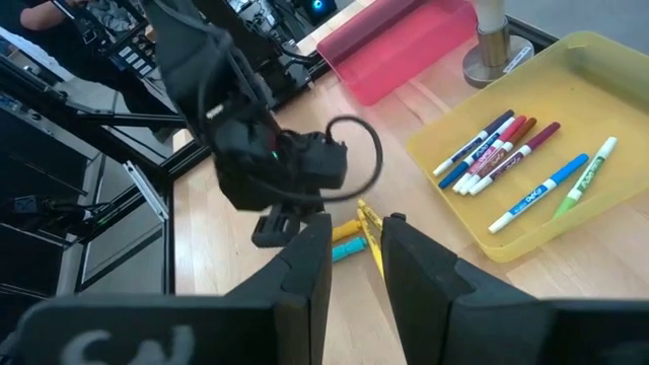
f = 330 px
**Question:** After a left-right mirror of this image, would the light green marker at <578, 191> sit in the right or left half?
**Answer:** Left

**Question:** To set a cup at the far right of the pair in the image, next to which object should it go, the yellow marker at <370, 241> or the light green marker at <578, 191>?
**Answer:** The light green marker

